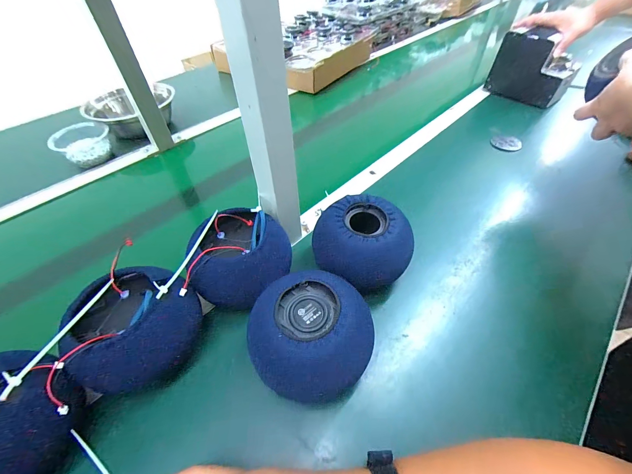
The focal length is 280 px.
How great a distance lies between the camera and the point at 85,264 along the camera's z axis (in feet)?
1.663

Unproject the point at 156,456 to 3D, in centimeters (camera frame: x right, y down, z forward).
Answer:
(-17.1, 23.5, 30.4)

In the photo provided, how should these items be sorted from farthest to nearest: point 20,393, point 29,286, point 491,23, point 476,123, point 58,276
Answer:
point 491,23
point 476,123
point 58,276
point 29,286
point 20,393

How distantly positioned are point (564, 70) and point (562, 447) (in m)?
0.873

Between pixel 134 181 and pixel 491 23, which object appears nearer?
pixel 134 181

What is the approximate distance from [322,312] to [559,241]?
3.028 ft

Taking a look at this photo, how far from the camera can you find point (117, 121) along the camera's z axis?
65.1 centimetres

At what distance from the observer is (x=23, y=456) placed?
0.946 ft

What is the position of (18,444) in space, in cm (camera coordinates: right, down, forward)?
(-29.1, 20.3, 27.8)

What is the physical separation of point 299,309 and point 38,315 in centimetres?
39.9

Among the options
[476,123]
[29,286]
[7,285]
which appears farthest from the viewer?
[476,123]

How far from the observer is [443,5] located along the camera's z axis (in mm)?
1283

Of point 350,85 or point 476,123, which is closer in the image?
point 476,123

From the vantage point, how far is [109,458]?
272mm

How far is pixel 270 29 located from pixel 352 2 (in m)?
1.001

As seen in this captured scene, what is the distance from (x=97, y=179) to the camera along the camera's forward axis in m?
0.519

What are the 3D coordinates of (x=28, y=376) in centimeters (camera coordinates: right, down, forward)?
(-26.2, 12.7, 25.9)

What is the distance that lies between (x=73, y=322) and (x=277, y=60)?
12.68 inches

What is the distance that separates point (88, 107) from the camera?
642mm

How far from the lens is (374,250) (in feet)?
1.172

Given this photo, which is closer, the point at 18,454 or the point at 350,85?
the point at 18,454

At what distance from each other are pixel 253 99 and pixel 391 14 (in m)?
1.119

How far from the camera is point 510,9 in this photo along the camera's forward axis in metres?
1.789
